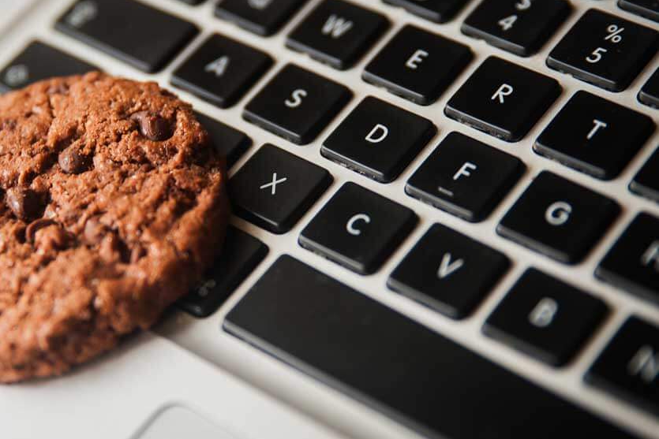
What would you say the width of the letter x key at (275, 188) is?

1.7 cm

I want to know how far the letter w key at (337, 33) is from the black keyboard key at (130, 31).

4.7 cm

What's the camera depth reading for the black keyboard key at (130, 31)?

30.8 cm

